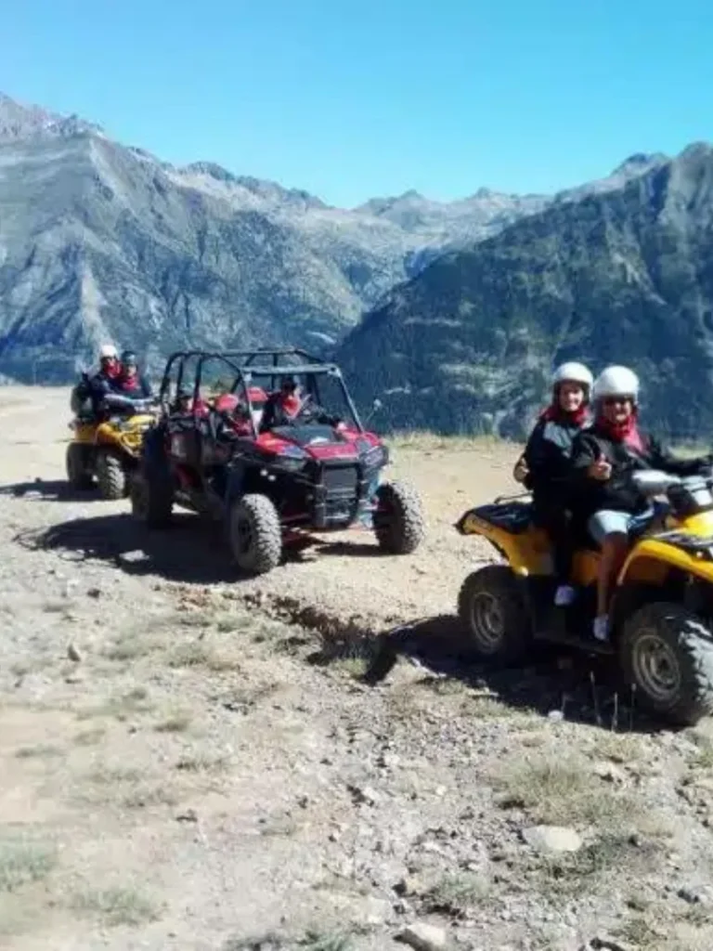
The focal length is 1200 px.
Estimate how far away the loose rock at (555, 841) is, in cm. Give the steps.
Edge pixels: (522, 837), (582, 841)
Actual size ≈ 29.1 cm
Size in pixels = √((582 − 522)² + (841 − 837)²) = 60 px
Depth = focal length × actual size ÷ size in pixels = 1200 × 29.1 ÷ 60 = 582.0 cm
